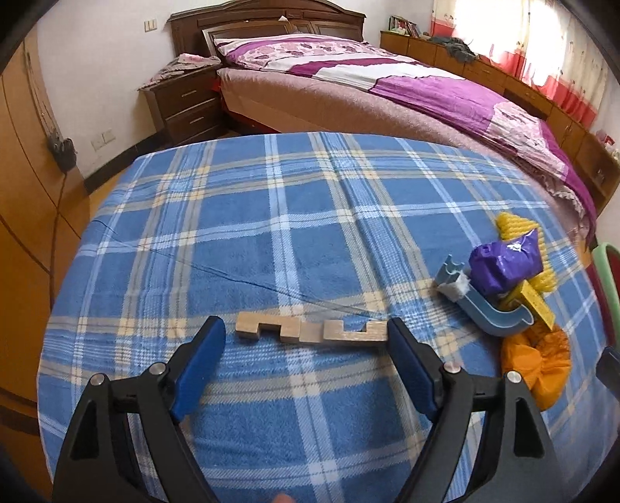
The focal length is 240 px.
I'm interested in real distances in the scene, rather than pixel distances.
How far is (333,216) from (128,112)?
1.735 m

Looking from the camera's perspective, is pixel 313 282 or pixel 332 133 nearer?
pixel 313 282

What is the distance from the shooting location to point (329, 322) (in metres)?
0.116

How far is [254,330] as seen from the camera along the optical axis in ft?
0.362

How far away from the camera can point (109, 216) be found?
166 millimetres

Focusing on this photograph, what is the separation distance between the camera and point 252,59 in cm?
100.8

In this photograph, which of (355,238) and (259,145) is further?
(259,145)

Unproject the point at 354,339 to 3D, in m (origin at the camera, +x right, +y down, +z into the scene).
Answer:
(0.023, 0.041, 0.110)

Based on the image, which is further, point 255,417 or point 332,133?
point 332,133

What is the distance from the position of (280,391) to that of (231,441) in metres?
0.037

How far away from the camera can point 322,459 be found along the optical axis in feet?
0.263

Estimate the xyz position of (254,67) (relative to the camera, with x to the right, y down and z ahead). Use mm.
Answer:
(-295, -1043, 990)

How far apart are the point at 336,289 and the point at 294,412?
71mm

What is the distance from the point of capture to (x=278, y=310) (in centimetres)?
12.6

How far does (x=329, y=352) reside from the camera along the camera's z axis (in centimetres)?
11.3

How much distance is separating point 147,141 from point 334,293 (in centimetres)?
180.9

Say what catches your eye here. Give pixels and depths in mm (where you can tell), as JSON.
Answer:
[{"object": "bed", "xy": [387, 89], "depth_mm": 651}, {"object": "purple wrapper", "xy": [503, 265], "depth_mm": 113}, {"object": "nightstand", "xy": [186, 100], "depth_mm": 1043}, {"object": "orange net", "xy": [537, 363]}, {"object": "wooden wardrobe", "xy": [27, 162]}, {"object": "yellow tag", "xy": [537, 305]}]

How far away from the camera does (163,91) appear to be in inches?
35.54
